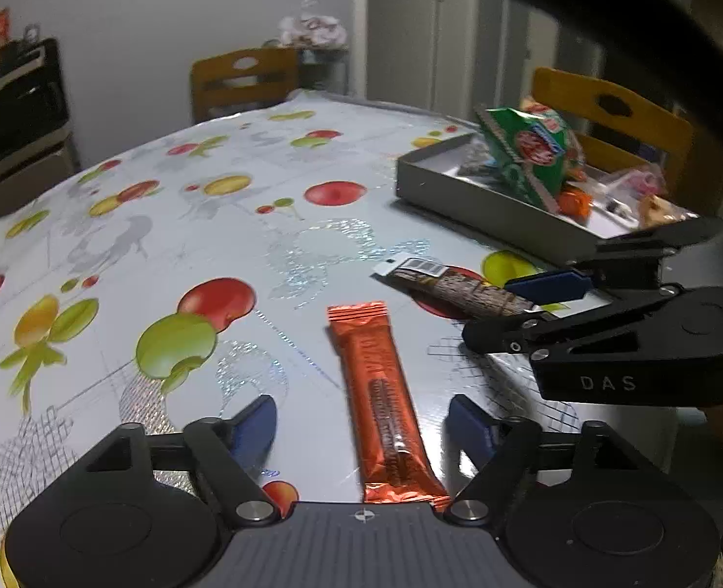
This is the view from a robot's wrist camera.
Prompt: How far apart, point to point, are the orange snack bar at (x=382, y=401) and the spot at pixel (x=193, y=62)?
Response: About 1.516 meters, straight-line.

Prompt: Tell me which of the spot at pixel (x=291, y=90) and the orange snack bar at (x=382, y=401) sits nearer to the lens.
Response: The orange snack bar at (x=382, y=401) is nearer the lens.

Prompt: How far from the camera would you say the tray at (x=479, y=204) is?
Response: It's about 0.274 meters away.

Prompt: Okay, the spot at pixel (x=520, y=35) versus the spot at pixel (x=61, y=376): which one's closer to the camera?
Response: That would be the spot at pixel (x=61, y=376).

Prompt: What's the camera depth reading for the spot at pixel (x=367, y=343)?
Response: That's 0.183 meters.

